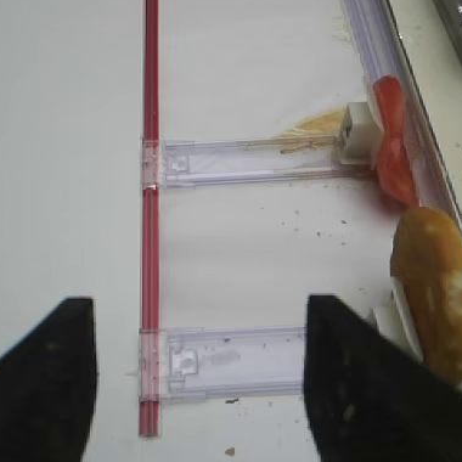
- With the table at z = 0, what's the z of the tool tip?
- I'd estimate 21.1 cm.
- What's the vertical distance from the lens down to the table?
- The camera is at 32.8 cm.
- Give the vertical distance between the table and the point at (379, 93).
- It's 4.7 cm up.
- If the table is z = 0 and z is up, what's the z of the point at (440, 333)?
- It's 7.2 cm up.
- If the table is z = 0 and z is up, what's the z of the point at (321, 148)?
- It's 0.0 cm up.
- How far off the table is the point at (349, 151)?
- It's 1.8 cm up.
